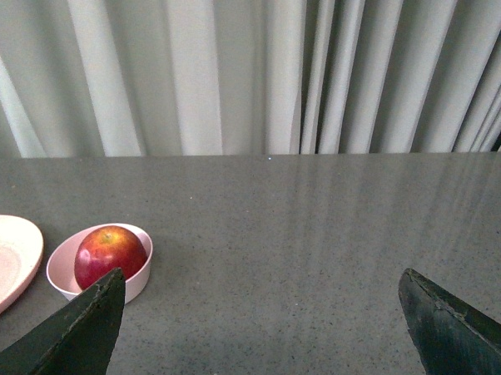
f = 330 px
the bowl @ (139, 278) vert. offset from the tool axis, wrist cam ... Down 194 millimetres.
TCP to the bowl @ (139, 278) along tool axis ... 207 millimetres.
fingertips to the apple @ (111, 254) ... 296 millimetres.
gripper lateral delta to the bowl @ (139, 278) ... Left 118 millimetres.
